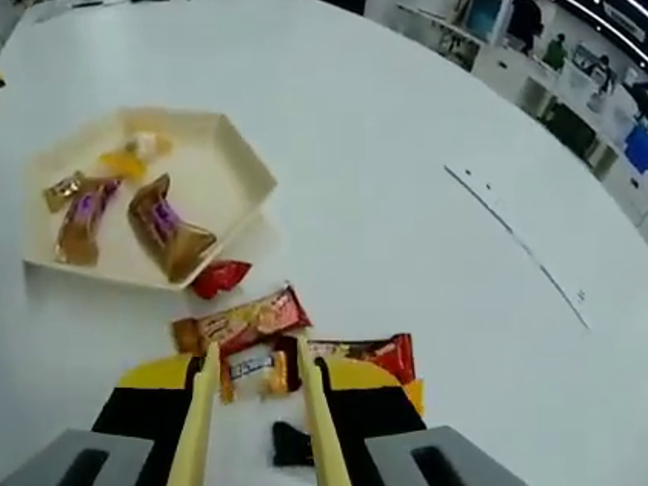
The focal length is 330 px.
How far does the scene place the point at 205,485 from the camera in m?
0.135

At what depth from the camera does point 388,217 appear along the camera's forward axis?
0.307 meters

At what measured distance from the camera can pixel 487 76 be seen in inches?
70.56

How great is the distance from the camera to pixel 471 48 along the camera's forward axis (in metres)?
2.301

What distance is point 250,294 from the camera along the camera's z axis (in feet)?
0.719

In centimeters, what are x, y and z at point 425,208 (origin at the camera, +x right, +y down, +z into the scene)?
(10.8, -3.4, 33.2)

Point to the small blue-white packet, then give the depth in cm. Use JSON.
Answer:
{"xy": [248, 366], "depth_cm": 17.6}

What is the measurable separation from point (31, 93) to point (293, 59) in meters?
0.456

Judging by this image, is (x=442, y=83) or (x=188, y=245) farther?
(x=442, y=83)

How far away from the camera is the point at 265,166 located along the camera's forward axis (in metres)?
0.254

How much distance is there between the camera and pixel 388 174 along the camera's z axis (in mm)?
352

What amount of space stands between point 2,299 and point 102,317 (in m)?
0.091

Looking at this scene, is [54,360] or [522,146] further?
[522,146]

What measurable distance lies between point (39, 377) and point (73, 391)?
0.027m

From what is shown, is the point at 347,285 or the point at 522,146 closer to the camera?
the point at 347,285

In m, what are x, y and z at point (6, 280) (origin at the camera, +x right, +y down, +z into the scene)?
(-0.233, 0.036, 0.156)

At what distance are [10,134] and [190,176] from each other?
26.9 cm

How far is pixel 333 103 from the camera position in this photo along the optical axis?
1.420ft
